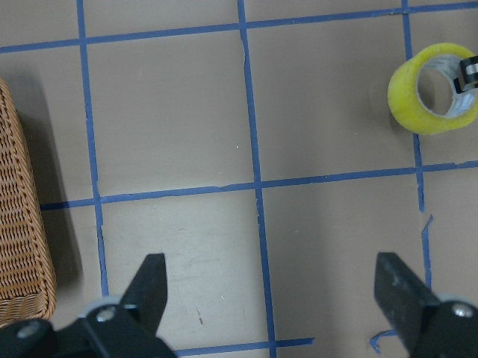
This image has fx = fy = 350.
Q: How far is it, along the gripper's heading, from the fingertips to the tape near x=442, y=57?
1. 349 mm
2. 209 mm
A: 1. 349 mm
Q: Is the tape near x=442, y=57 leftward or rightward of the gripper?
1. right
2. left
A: 1. right
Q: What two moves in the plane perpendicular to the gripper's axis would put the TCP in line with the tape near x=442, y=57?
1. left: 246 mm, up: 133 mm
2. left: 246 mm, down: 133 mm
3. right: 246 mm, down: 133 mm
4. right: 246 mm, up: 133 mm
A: 4. right: 246 mm, up: 133 mm
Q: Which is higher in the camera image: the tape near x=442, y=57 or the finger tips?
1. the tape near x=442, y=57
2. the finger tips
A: 1. the tape near x=442, y=57
